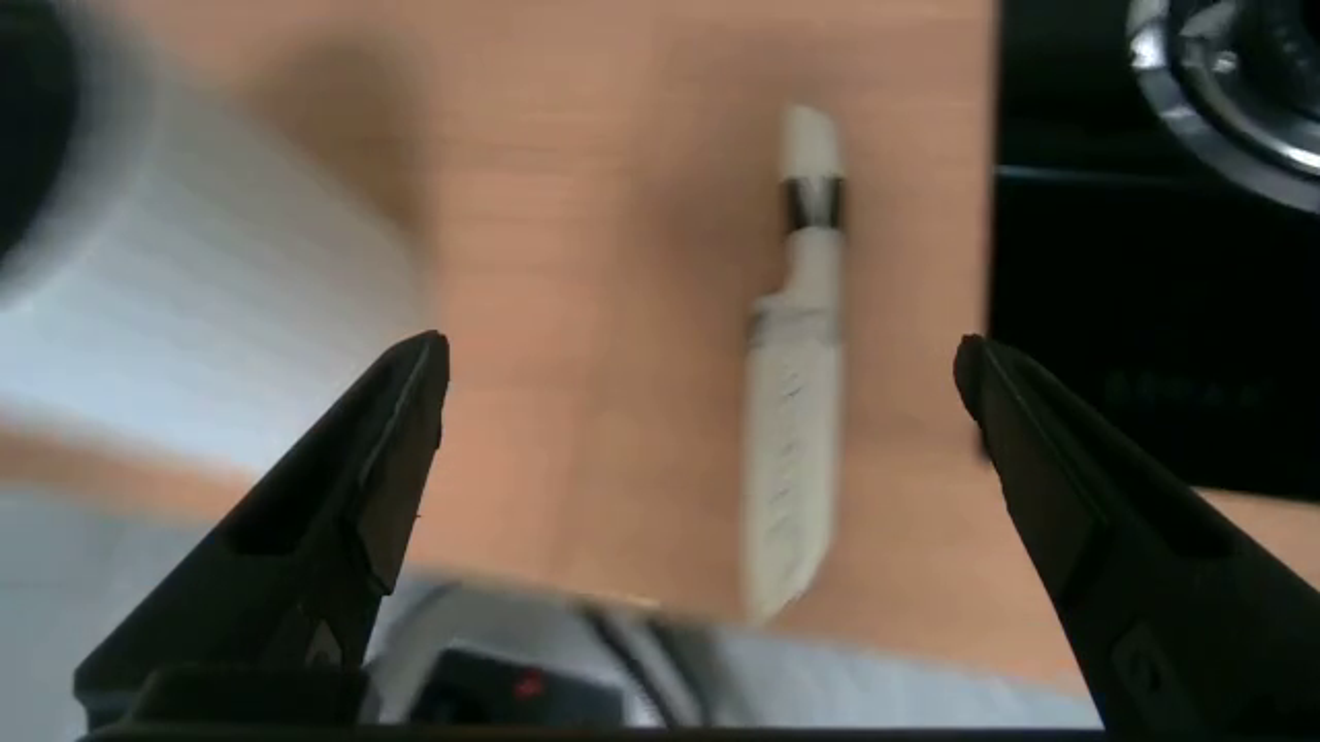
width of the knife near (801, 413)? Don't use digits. Forty-four millimetres
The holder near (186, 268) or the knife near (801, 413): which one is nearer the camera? The holder
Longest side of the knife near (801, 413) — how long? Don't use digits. Two hundred sixty-two millimetres
